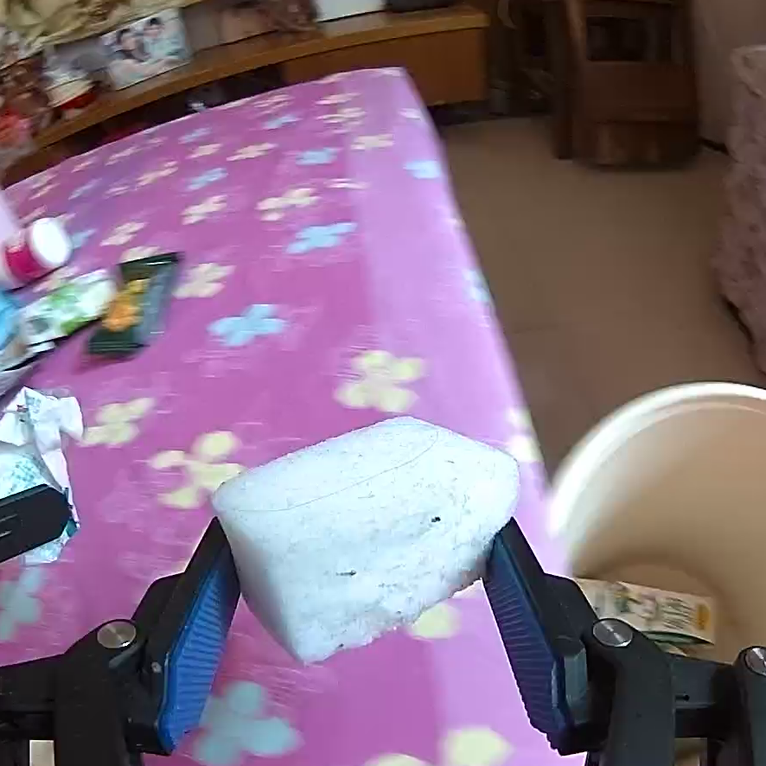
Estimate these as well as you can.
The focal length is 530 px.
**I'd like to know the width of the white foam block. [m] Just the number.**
0.044

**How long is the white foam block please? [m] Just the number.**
0.062

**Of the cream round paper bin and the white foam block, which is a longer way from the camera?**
cream round paper bin

